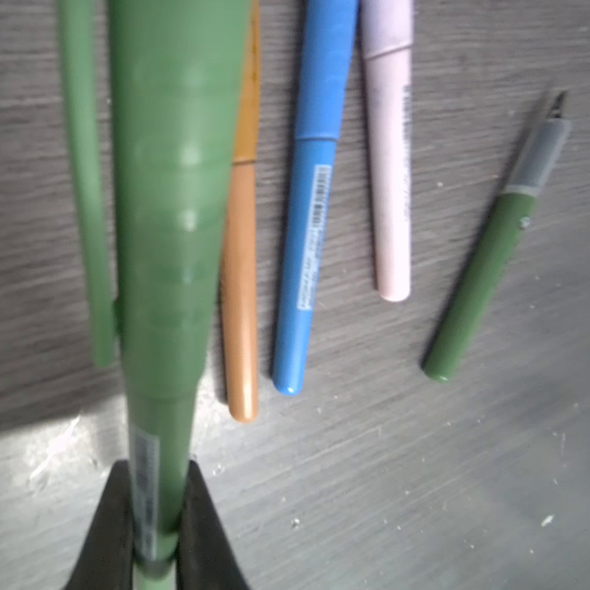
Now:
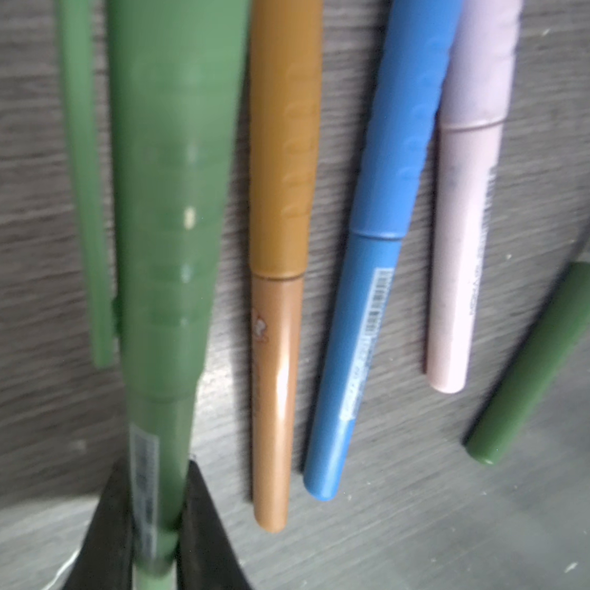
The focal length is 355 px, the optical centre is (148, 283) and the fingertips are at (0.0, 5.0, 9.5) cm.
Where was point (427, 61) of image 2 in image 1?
out of view
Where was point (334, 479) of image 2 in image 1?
[299, 372]
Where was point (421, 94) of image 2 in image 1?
[339, 16]
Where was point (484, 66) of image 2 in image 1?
[387, 0]
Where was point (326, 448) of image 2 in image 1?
[289, 343]
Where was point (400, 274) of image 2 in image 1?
[343, 190]
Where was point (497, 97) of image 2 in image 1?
[402, 25]
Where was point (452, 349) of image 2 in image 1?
[394, 256]
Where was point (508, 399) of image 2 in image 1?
[455, 320]
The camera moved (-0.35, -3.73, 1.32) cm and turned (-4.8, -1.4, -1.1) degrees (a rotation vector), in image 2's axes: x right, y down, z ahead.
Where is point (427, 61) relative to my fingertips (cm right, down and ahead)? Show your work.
In image 1: out of view, so can't triangulate
Depth ≈ 7.7 cm
Right of the camera ≈ 6.1 cm
Down from the camera ≈ -4.6 cm
From the fingertips = (right, down, depth) − fingertips = (6.1, -4.6, 7.7) − (0.0, 5.0, 9.5) = (6.1, -9.6, -1.8) cm
Between the fingers? no
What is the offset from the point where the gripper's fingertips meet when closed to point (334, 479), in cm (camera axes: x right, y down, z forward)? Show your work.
In image 1: (299, 372)
Lens distortion: small
Corrected for the turn = (299, 372) rotated by (4.8, 1.4, 1.1) degrees = (305, 345)
Parallax in y = 345 − 479 = -134 px
Pixels from centre = 345 − 283 = 62 px
Depth = (focal length × move down − pixels from centre × move ahead) / parallax = (355 × (-3.73) − 62 × 1.32) / (-134) = (-1324.15 − 81.84) / (-134) = -1405.99 / (-134) = 10.5 cm
Right of the camera ≈ 5.5 cm
Down from the camera ≈ 5.5 cm
From the fingertips = (right, down, depth) − fingertips = (5.5, 5.5, 10.5) − (0.0, 5.0, 9.5) = (5.5, 0.5, 1.0) cm
Between the fingers? no
